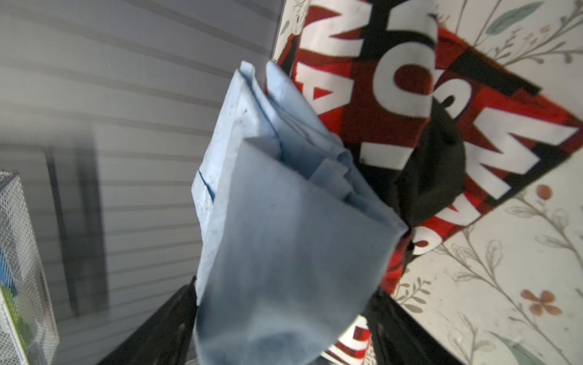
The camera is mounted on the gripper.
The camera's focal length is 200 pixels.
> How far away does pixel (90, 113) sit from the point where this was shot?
13in
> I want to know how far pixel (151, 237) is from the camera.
19in
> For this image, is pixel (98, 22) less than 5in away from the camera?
no
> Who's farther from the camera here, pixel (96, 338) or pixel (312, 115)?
pixel (96, 338)
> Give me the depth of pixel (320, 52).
5in
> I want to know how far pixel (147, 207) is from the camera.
17in
